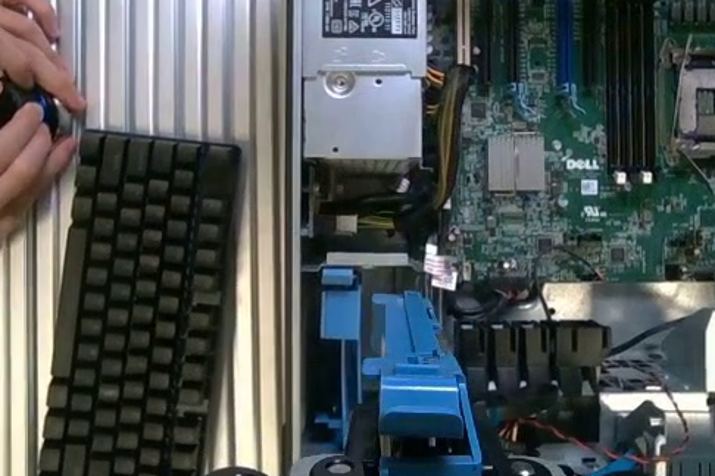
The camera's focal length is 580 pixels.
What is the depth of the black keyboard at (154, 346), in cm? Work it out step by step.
Physical span ≈ 12.3 cm
Opposite edges: (54, 333), (215, 355)
Span in the image = √((215 − 54)² + (355 − 333)²) = 162 px
Distance from the camera = focal length × physical span / span in the image = 580 × 12.3 / 162 = 44.0 cm
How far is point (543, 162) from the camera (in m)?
0.450
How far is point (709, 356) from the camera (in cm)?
37.8
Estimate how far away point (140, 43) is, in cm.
47.8
